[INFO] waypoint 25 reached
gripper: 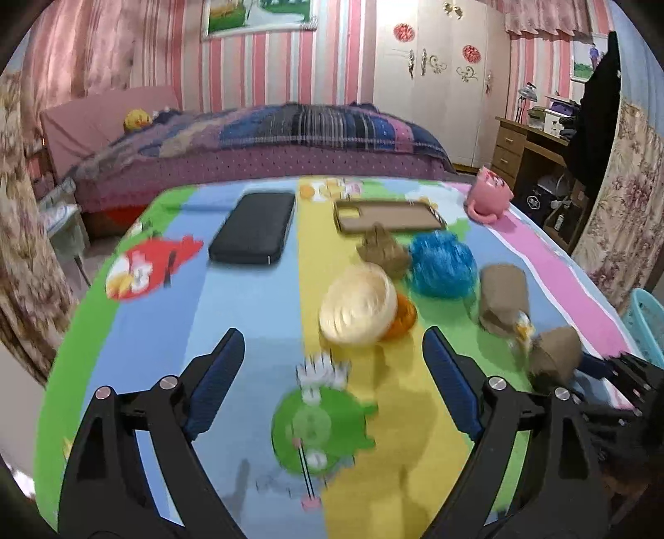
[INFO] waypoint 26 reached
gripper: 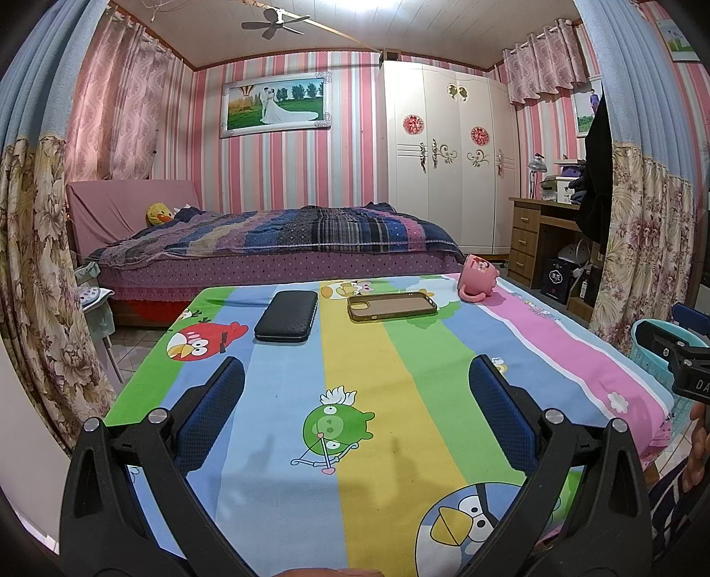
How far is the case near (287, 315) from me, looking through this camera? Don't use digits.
forty-two centimetres
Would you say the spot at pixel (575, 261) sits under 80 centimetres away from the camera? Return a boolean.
false
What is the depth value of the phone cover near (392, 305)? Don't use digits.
forty-eight centimetres
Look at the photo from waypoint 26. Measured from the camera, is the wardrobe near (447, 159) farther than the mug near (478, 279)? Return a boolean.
true
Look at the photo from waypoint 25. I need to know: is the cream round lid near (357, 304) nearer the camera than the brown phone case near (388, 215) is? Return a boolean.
true
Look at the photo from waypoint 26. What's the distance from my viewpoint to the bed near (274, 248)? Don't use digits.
one hundred twenty centimetres
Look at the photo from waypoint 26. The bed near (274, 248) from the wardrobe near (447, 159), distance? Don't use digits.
two hundred twelve centimetres
